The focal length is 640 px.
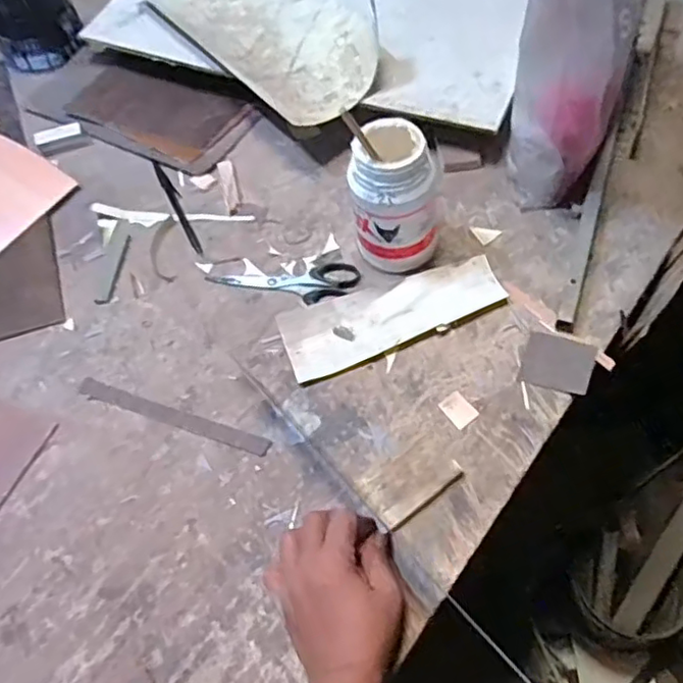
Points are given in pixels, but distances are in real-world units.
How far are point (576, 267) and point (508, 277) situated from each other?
0.068 m

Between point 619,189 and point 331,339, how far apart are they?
347 millimetres

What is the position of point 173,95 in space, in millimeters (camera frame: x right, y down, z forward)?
(-196, -293, 803)

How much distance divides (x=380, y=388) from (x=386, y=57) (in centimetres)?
39.2

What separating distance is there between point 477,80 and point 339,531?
511 millimetres

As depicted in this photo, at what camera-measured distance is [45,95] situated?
82.7 cm

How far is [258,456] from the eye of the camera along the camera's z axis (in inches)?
22.14

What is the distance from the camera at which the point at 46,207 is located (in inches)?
28.55

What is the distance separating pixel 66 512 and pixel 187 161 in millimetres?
395

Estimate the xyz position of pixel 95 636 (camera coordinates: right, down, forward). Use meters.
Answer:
(-0.183, 0.223, 0.504)

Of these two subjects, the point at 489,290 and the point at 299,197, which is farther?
the point at 299,197

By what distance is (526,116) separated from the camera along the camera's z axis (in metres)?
0.619

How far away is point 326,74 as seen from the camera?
29.07 inches

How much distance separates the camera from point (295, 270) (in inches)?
26.04

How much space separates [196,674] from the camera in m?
0.479

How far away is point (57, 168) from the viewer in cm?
76.2

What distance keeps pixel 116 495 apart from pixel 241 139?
0.421 m

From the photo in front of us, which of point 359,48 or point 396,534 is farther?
point 359,48

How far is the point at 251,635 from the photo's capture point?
0.488m

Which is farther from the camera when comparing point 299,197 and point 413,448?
point 299,197

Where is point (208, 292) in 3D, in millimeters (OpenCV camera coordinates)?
(-129, -49, 660)

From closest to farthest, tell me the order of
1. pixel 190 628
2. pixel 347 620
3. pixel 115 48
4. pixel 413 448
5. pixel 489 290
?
pixel 347 620 → pixel 190 628 → pixel 413 448 → pixel 489 290 → pixel 115 48

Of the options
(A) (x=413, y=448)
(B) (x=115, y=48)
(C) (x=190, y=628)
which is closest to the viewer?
(C) (x=190, y=628)
